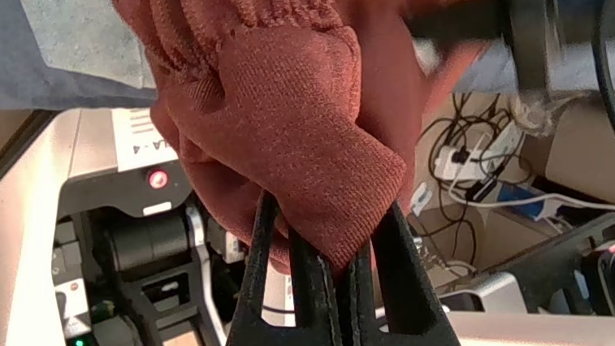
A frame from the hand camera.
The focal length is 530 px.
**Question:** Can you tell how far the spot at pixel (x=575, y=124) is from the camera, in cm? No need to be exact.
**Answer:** 141 cm

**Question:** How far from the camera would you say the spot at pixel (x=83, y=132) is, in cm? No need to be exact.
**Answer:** 65 cm

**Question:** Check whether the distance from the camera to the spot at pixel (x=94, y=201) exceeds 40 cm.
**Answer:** yes

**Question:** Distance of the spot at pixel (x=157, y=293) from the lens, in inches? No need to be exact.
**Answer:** 31 in

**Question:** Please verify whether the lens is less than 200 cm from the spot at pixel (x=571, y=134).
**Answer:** yes

